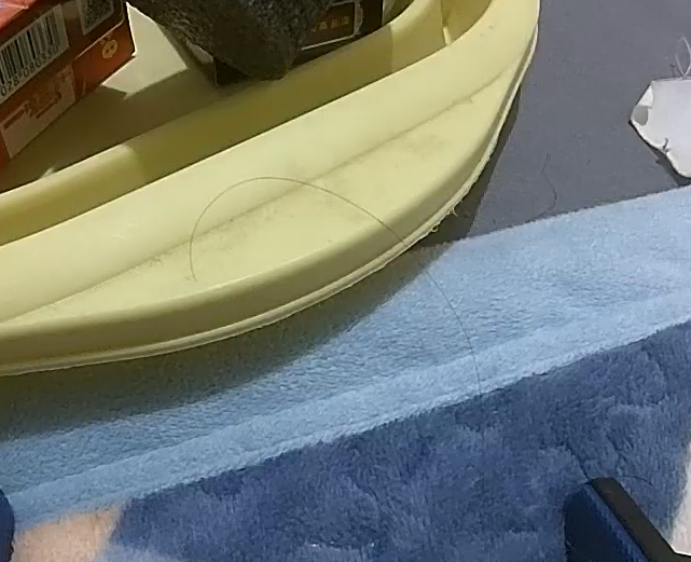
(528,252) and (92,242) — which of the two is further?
(528,252)

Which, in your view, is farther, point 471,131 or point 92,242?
point 471,131

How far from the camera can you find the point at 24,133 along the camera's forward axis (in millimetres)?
139

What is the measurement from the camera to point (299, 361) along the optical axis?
0.118m

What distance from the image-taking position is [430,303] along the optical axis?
127mm

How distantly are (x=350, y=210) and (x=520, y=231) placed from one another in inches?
2.04

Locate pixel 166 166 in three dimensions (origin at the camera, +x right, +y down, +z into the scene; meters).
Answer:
(-0.033, -0.021, 0.118)

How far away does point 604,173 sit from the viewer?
0.525 ft

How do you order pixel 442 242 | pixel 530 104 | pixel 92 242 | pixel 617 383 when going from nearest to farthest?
pixel 92 242 < pixel 617 383 < pixel 442 242 < pixel 530 104

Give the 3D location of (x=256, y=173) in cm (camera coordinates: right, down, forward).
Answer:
(-1.4, -1.8, 10.6)

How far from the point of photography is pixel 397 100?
0.121 meters

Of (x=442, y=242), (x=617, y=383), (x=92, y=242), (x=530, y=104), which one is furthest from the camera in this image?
(x=530, y=104)

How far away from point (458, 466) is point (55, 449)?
0.228 ft

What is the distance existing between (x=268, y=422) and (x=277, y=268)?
0.094 feet

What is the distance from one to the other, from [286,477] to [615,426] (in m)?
0.061

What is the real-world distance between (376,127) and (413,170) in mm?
11

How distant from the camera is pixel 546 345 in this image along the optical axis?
0.122 m

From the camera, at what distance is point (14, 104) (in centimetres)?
13.1

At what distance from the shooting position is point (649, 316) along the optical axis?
0.127 meters

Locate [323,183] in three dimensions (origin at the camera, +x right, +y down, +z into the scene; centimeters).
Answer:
(-0.3, -1.6, 10.8)

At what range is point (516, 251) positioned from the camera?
5.43 inches

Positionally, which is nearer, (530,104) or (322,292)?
(322,292)

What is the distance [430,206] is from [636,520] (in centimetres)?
6.2
